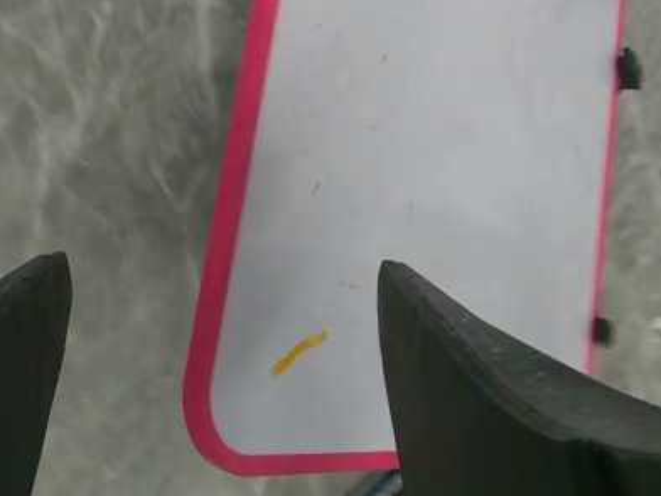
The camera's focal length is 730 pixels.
Q1. How far away from the viewer does the surface at [59, 486] sit?
A1. 34.3 cm.

Q2. How far away from the viewer does the surface at [71, 142] sit?
A2. 34.8 cm.

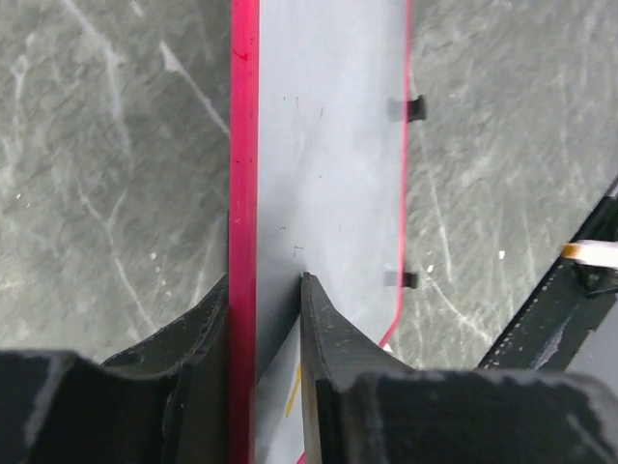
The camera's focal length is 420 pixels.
Q3. How far away from the viewer does the surface at [172, 166] sit?
A3. 29.2 cm.

Q4. How far away from the viewer does the surface at [471, 188] sit?
A4. 43.9 cm.

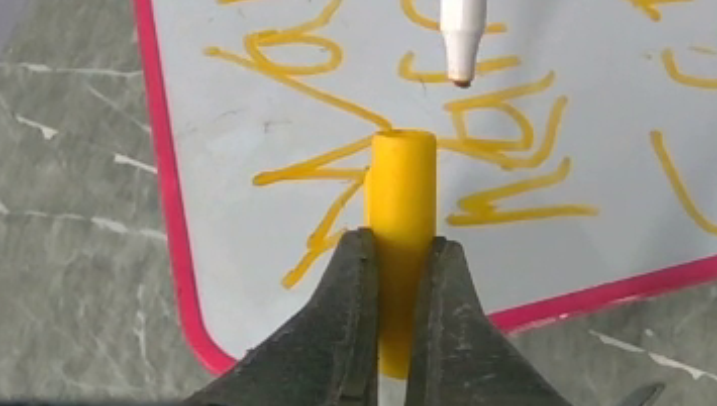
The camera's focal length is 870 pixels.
Q5. How far away from the viewer does the surface at [667, 382] sit?
A5. 34.5 cm.

Q6. How far away from the viewer does the surface at [308, 99] sit?
A6. 28.5 cm.

